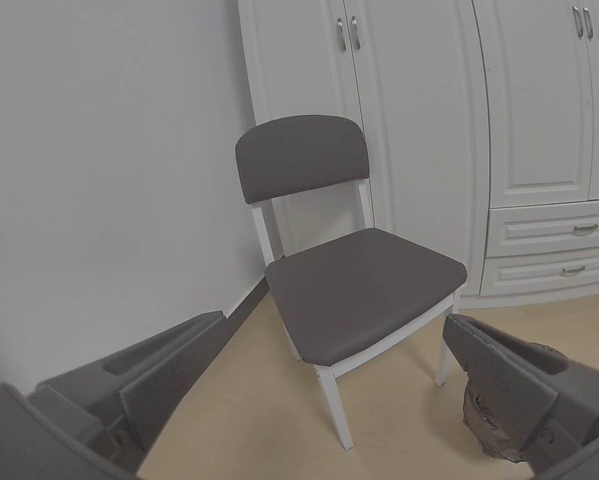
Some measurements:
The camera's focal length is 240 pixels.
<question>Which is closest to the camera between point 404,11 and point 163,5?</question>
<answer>point 404,11</answer>
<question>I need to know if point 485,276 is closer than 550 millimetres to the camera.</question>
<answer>no</answer>
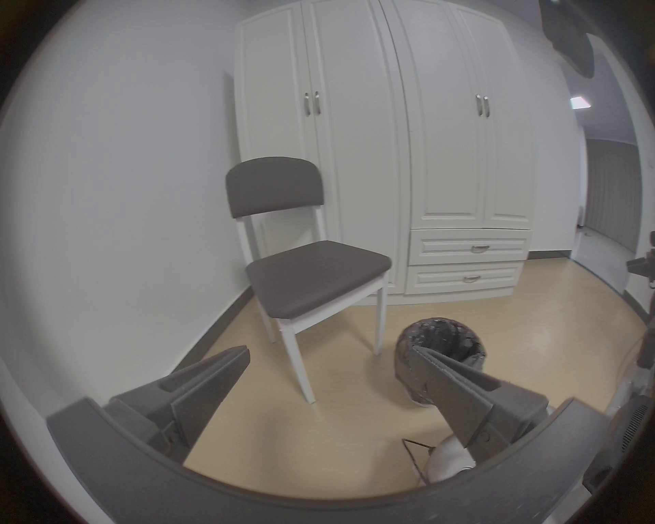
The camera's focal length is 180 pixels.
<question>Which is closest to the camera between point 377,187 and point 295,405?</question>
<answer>point 295,405</answer>
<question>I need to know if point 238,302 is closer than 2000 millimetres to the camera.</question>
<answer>yes</answer>
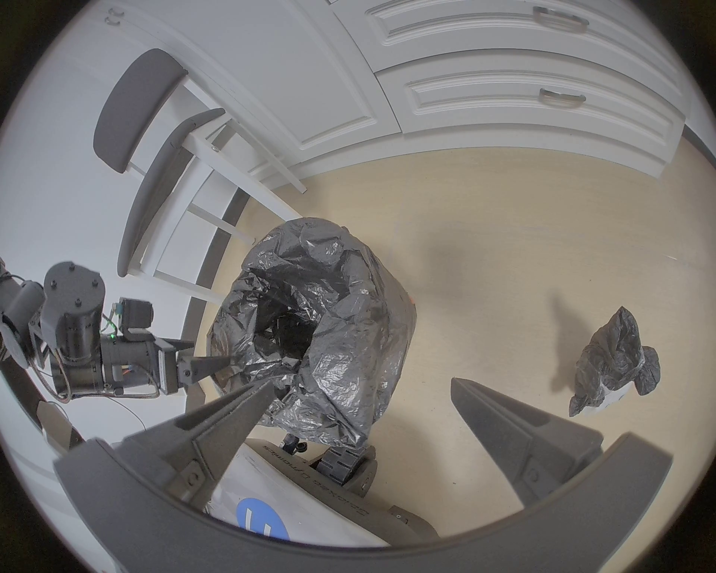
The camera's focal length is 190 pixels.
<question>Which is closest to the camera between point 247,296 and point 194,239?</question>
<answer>point 247,296</answer>
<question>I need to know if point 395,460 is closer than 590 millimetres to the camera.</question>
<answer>yes</answer>
